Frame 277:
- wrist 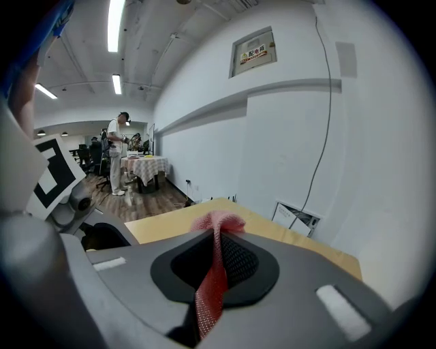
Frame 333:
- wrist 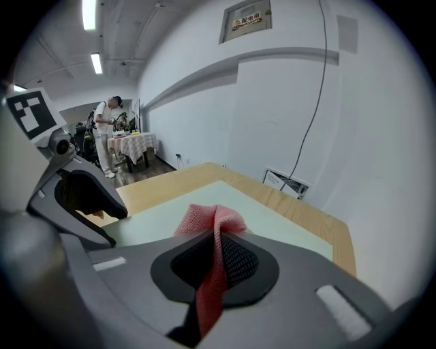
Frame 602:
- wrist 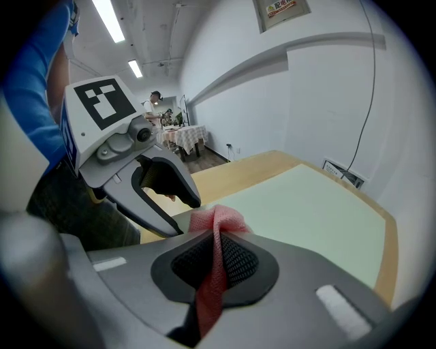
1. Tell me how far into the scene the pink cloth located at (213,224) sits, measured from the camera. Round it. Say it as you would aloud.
eleven centimetres
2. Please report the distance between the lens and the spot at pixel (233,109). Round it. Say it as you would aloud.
one hundred thirty-three centimetres
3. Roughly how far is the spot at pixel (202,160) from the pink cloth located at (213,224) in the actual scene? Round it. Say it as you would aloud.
two hundred twenty-eight centimetres
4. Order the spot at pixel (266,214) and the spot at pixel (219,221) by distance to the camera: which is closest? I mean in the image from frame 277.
the spot at pixel (219,221)
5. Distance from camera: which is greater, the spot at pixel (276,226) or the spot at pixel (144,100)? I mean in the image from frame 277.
the spot at pixel (144,100)
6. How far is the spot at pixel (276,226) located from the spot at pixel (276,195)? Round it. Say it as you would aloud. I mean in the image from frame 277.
thirty-eight centimetres
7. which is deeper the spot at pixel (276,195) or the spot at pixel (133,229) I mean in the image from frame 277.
the spot at pixel (276,195)
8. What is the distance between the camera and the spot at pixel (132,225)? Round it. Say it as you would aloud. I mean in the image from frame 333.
eleven centimetres
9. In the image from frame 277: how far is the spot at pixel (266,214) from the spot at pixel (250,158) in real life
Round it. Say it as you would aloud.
forty-five centimetres
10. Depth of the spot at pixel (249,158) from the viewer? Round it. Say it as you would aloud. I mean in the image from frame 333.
seventy-five centimetres
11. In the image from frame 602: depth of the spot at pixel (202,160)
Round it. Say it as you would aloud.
two hundred thirty-two centimetres
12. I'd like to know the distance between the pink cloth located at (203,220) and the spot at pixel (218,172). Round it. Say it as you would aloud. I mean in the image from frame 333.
thirty-two centimetres
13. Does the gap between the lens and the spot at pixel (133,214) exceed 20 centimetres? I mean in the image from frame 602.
no
